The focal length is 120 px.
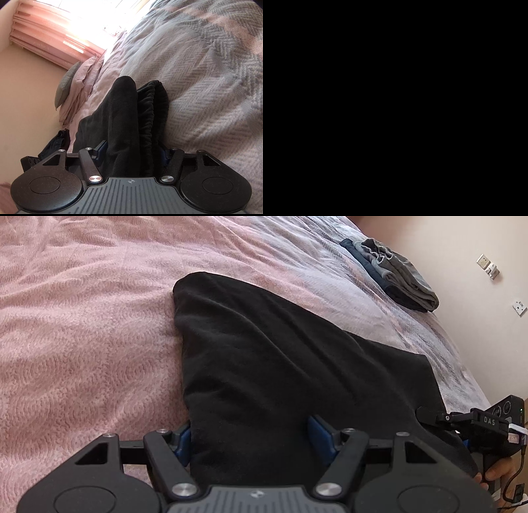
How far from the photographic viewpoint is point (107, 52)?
105.9 centimetres

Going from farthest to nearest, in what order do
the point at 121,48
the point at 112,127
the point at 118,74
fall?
the point at 121,48 → the point at 118,74 → the point at 112,127

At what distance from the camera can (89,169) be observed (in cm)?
6.6

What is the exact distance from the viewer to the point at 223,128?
0.08 m

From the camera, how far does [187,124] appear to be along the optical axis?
11.4 centimetres

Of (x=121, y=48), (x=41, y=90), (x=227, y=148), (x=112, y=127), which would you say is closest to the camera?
(x=227, y=148)

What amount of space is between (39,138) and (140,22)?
63.70 inches

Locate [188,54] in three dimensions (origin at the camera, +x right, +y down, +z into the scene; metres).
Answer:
(0.080, -0.083, 0.145)

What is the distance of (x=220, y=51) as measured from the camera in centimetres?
10.3

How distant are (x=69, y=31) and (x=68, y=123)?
4.611ft

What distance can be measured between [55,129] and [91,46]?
4.337 feet

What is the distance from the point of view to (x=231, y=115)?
0.247 feet

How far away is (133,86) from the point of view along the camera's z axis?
0.13m

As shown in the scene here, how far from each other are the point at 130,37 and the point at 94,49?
1389 mm

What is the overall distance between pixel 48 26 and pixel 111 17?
47.04 inches

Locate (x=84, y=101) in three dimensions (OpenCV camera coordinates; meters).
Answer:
(-0.371, -0.101, 0.908)

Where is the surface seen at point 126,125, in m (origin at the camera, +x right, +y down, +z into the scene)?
(-0.004, 0.010, 0.109)

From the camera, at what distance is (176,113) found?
0.13 metres

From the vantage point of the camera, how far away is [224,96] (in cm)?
8.7

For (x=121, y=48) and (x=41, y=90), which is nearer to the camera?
(x=121, y=48)

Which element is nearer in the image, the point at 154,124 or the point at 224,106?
the point at 224,106

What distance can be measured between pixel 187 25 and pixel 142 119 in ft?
0.69

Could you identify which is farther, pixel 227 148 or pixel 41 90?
pixel 41 90
